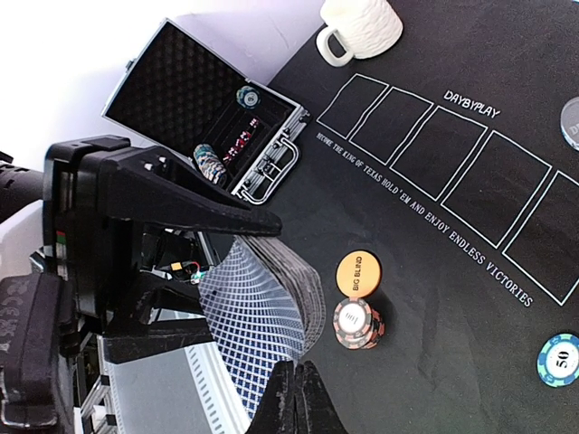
Left or right of the claw is the cream mug at (366, 26)?
Right
Along the direction of approach, how far does the orange disc at (358, 275) lie ahead of the tips?
Approximately 184 mm
Estimate how far the orange disc at (358, 275) sits to the left or right of the gripper tips.
Right: 67 mm
